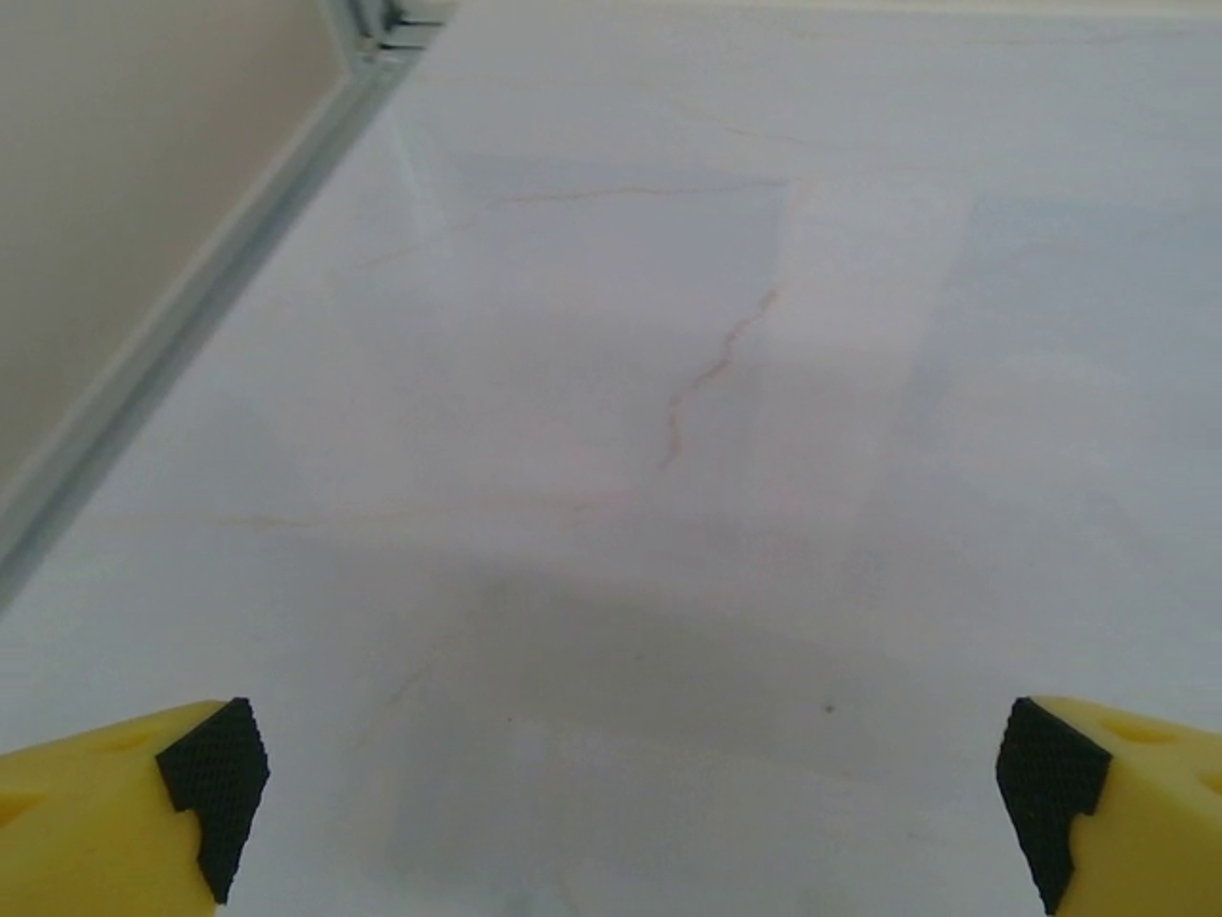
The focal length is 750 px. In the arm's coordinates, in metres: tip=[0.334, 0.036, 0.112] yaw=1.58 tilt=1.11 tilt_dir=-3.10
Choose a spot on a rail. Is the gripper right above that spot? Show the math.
Rail: pixel (191, 325)
Where the gripper would land: (650, 867)
Offset right in the image ≈ -0.182 m
Offset up in the image ≈ 0.201 m
Image right, in the arm's axes = (cos(yaw), sin(yaw)) = (cos(1.58), sin(1.58)) = (-0.009, 1.000)
Image up, in the arm's axes = (-sin(yaw), cos(yaw)) = (-1.000, -0.009)
Move = offset right × image right + offset up × image up = -0.182 × (-0.009, 1.000) + 0.201 × (-1.000, -0.009) = (-0.199, -0.184) m
New position = tip + move = (0.334, 0.036) + (-0.199, -0.184) = (0.135, -0.148) m
Distance to move = √((-0.199)² + (-0.184)²) = 0.271 m
Lined up (within 0.02 m)? 0.271 ≥ 0.02, so no
